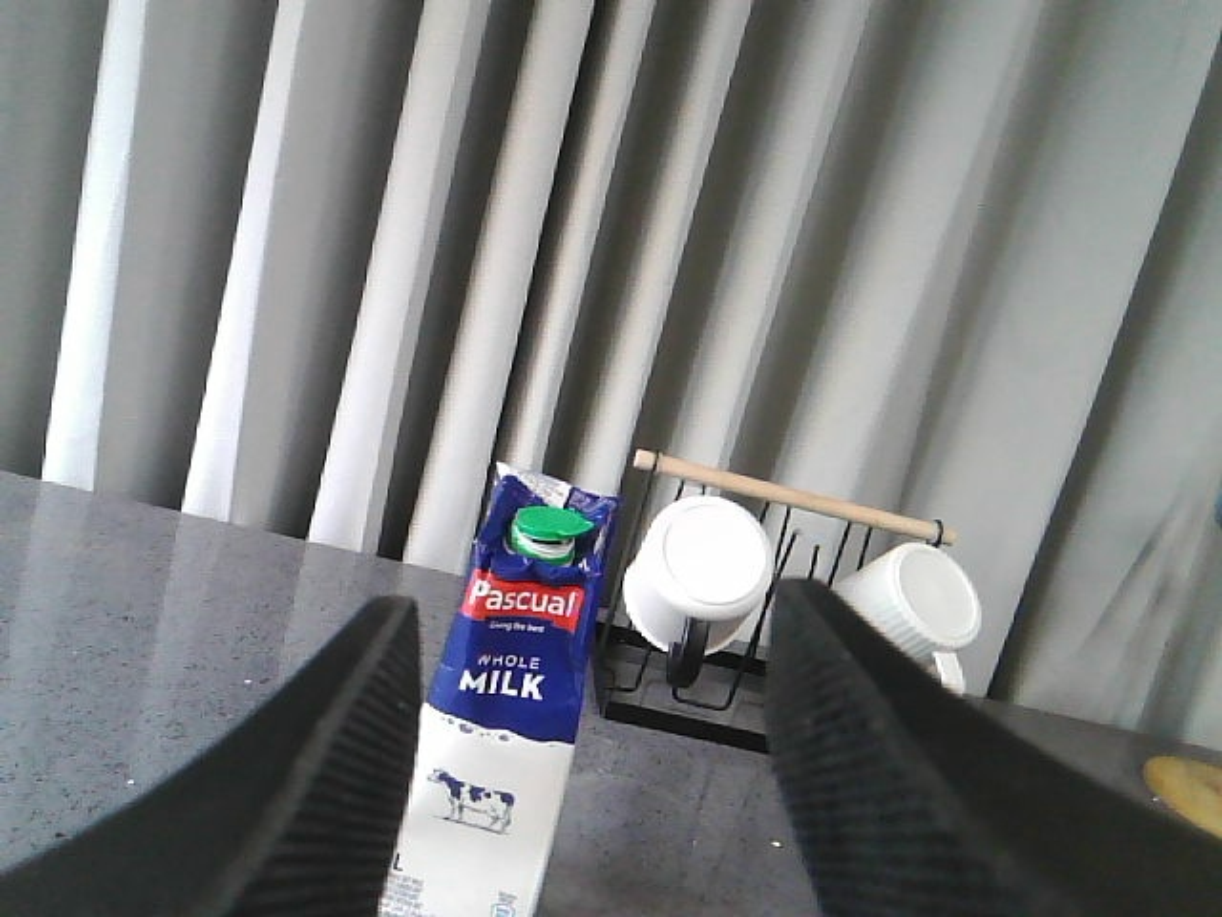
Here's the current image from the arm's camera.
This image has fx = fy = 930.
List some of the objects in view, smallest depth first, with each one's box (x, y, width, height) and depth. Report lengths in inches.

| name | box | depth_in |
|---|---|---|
| blue and white milk carton | [378, 466, 239, 451] | 15.6 |
| white mug | [622, 497, 151, 158] | 24.3 |
| white mug | [832, 543, 149, 147] | 25.1 |
| black wire dish rack | [594, 449, 363, 302] | 29.5 |
| yellow object | [1144, 757, 78, 82] | 30.8 |

